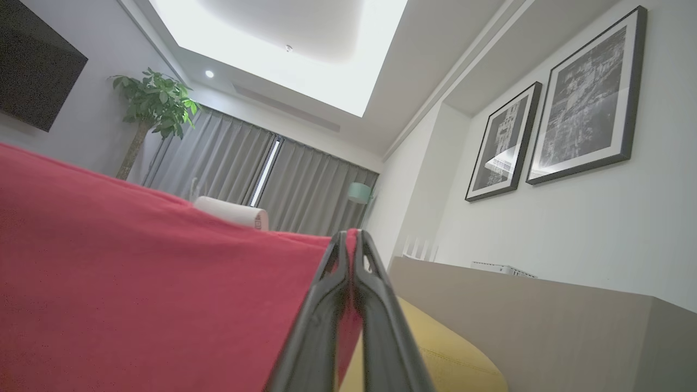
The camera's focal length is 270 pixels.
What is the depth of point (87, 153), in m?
2.572
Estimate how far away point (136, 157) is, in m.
3.129
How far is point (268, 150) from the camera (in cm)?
381.3
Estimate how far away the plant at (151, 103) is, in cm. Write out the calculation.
Actual size ≈ 60.2 cm
Edge pixels: (142, 126), (163, 76)
Apparent size = sqrt((163 - 142)^2 + (126 - 76)^2) = 54 px
Depth = focal length * actual size / apparent size = 270 * 60.2 / 54 = 301.0 cm
